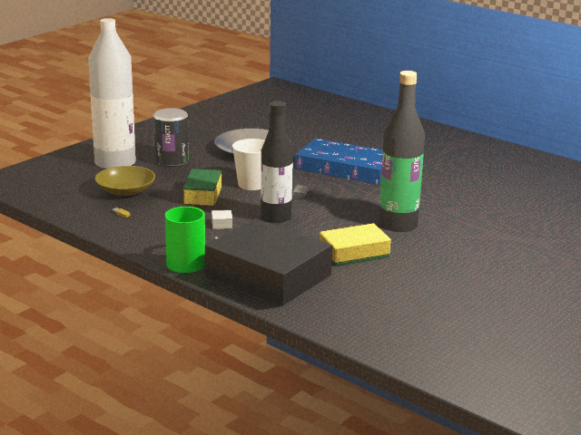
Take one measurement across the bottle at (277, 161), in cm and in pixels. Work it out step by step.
Physical size ≈ 5.6 cm
Edges: (262, 161), (291, 162)
Size in pixels = √((291 − 262)² + (162 − 161)²) = 29 px
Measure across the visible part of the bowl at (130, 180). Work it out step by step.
Physical size ≈ 11.5 cm
Edges: (95, 180), (152, 180)
Size in pixels = 152 − 95 = 57 px
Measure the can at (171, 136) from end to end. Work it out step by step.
Physical size ≈ 12.4 cm
Edges: (171, 108), (171, 166)
Size in pixels = 166 − 108 = 58 px
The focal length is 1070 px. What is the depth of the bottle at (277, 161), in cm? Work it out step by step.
Distance = focal length × physical size / size in pixels = 1070 × 5.6 / 29 = 206.6 cm
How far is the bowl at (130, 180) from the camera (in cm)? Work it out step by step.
Distance = focal length × physical size / size in pixels = 1070 × 11.5 / 57 = 215.9 cm
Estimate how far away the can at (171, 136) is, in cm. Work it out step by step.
Distance = focal length × physical size / size in pixels = 1070 × 12.4 / 58 = 228.8 cm
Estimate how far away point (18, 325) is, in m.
3.321
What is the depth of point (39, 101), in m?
5.235
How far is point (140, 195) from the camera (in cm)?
216.0
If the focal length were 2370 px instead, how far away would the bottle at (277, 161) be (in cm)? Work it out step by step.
Distance = focal length × physical size / size in pixels = 2370 × 5.6 / 29 = 457.7 cm
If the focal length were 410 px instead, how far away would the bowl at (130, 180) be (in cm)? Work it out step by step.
Distance = focal length × physical size / size in pixels = 410 × 11.5 / 57 = 82.7 cm
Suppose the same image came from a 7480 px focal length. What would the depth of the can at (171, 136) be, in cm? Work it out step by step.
Distance = focal length × physical size / size in pixels = 7480 × 12.4 / 58 = 1599.2 cm
